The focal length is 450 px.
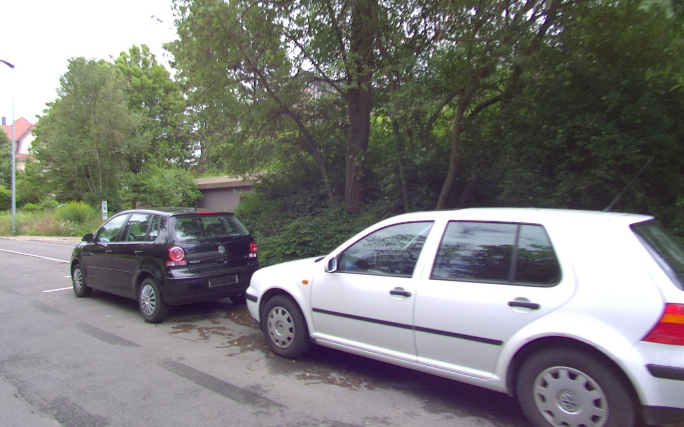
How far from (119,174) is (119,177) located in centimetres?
17

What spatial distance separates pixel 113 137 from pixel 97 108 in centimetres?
181

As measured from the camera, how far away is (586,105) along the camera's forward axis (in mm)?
6010

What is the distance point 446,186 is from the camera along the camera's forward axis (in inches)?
303

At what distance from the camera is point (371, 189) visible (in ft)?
29.7

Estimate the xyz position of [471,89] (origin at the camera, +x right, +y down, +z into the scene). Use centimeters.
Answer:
(202, -190, 719)

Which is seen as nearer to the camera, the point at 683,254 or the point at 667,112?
the point at 683,254

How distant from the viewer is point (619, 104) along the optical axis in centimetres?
595

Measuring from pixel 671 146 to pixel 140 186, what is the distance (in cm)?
2468

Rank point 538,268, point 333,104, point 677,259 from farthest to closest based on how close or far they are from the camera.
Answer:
point 333,104
point 538,268
point 677,259

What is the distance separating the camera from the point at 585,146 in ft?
21.5

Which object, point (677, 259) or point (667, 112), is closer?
point (677, 259)

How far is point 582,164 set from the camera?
641cm

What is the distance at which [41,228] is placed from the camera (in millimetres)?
19900

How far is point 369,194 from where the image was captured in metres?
9.11

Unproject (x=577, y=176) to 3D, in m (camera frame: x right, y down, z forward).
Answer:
(3.00, -0.47, 6.04)

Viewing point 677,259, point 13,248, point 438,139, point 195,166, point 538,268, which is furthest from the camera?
point 195,166

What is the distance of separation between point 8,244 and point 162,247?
1594 cm

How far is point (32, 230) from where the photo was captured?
19.6 meters

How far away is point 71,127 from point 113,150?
260 cm

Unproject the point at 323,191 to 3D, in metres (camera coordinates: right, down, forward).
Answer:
(-0.43, -0.50, 10.17)

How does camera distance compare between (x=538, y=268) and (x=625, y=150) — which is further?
(x=625, y=150)

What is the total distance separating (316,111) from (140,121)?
19.2m
